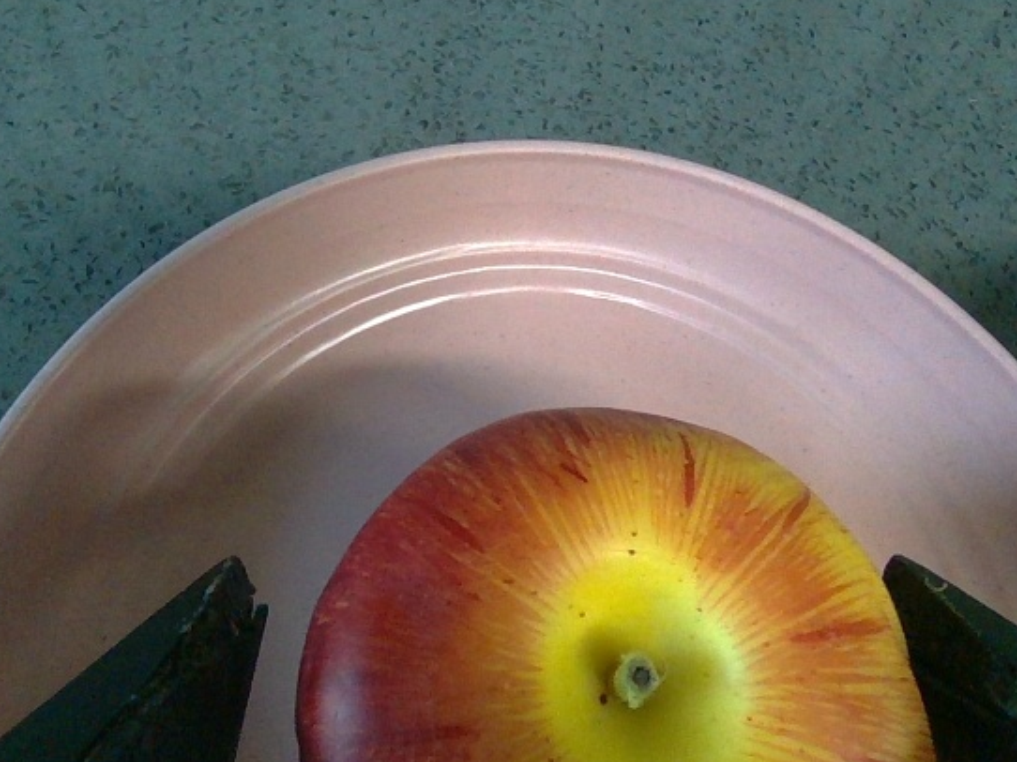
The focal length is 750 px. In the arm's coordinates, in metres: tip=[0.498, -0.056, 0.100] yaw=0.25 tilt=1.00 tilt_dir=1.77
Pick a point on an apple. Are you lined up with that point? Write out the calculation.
Apple: pixel (637, 646)
Where the gripper would land if it went straight down: (550, 568)
Error right in the image ≈ 0.004 m
Error up in the image ≈ -0.014 m
Image right, in the arm's axes = (cos(yaw), sin(yaw)) = (cos(0.25), sin(0.25)) = (0.969, 0.247)
Image up, in the arm's axes = (-sin(yaw), cos(yaw)) = (-0.247, 0.969)
Move = error right × image right + error up × image up = 0.004 × (0.969, 0.247) + (-0.014) × (-0.247, 0.969) = (0.007, -0.013) m
New position = tip + move = (0.498, -0.056) + (0.007, -0.013) = (0.505, -0.069) m
Length of the move = √(0.007² + (-0.013)²) = 0.015 m
Lined up (within 0.02 m)? 0.015 < 0.02, so yes
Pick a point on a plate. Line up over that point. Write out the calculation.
Plate: pixel (451, 308)
Where the gripper would land if it went straight down: (550, 568)
Error right in the image ≈ -0.014 m
Error up in the image ≈ 0.057 m
Image right, in the arm's axes = (cos(yaw), sin(yaw)) = (cos(0.25), sin(0.25)) = (0.969, 0.247)
Image up, in the arm's axes = (-sin(yaw), cos(yaw)) = (-0.247, 0.969)
Move = error right × image right + error up × image up = -0.014 × (0.969, 0.247) + 0.057 × (-0.247, 0.969) = (-0.028, 0.052) m
New position = tip + move = (0.498, -0.056) + (-0.028, 0.052) = (0.470, -0.004) m
Length of the move = √((-0.028)² + 0.052²) = 0.059 m
Lined up before the move (within 0.02 m)? 0.059 ≥ 0.02, so no
